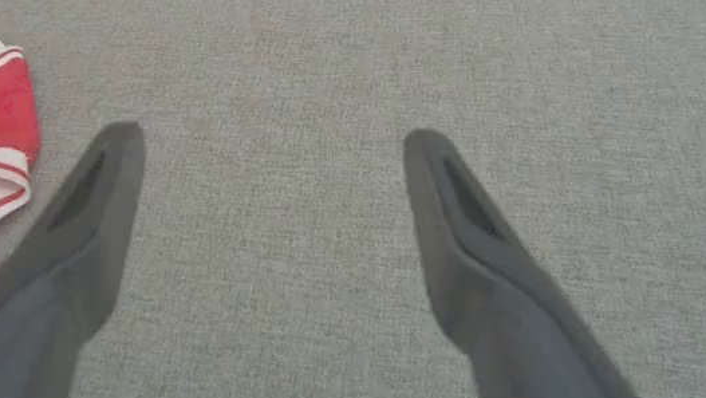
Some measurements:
By my estimate, the spot at 288,152 is two hundred thirty-seven millimetres from the camera.
Comparing the spot at 209,346 and the spot at 641,36, the smaller distance from the camera belongs to the spot at 209,346.
The z-distance from the camera to the spot at 224,10 is three hundred five millimetres.
